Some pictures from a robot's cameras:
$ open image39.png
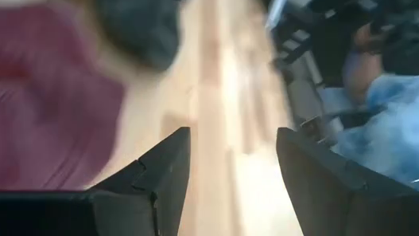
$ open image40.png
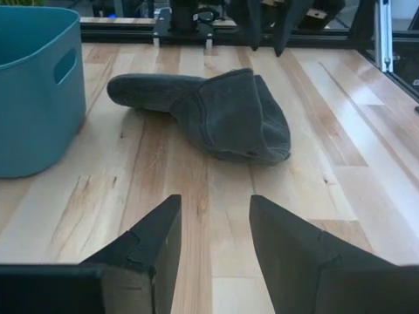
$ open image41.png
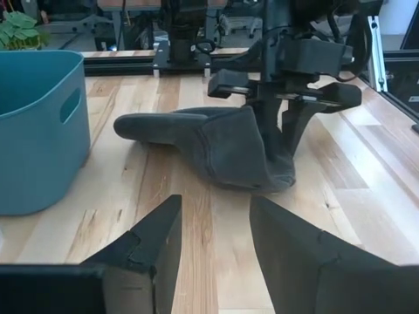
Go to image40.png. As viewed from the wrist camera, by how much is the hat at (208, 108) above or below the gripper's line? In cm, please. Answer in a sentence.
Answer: Offset is 1.0cm up.
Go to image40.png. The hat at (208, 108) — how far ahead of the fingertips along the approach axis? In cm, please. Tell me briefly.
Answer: 16.7cm more.
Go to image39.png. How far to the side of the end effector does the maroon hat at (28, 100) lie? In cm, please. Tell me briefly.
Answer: Looks like 17.7cm to the left.
